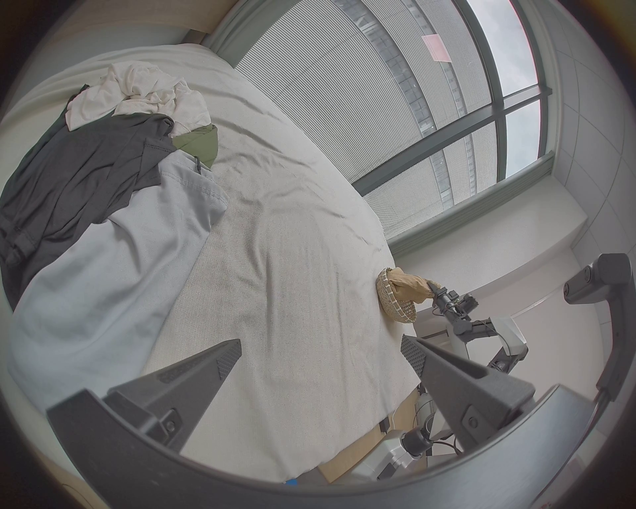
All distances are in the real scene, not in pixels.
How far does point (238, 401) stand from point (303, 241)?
358 mm

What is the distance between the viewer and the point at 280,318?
0.935 ft

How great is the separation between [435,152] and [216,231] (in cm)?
163.3

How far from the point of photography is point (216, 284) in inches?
8.74

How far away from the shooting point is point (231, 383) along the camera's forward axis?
0.173 metres

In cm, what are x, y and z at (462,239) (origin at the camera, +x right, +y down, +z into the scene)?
(169.9, -18.8, 163.1)

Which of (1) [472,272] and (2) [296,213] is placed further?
(1) [472,272]

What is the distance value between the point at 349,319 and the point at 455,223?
1977 millimetres

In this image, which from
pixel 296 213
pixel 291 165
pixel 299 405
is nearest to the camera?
pixel 299 405

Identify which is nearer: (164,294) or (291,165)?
(164,294)

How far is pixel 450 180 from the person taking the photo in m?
1.340

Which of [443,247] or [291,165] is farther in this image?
[443,247]

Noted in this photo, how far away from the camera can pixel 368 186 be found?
141.5 cm

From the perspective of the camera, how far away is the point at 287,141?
2.100 ft

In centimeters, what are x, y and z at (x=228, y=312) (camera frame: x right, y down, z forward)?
(-12.4, 8.0, 21.8)

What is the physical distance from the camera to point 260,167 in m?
0.420

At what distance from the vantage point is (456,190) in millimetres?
1419

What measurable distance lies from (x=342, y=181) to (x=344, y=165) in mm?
353

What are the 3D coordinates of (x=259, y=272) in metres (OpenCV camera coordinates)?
(-0.101, 0.029, 0.292)

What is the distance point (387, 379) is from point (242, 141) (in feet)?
2.772

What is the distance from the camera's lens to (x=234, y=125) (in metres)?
0.389

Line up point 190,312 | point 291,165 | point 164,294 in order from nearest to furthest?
point 164,294 < point 190,312 < point 291,165

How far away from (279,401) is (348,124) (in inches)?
58.20
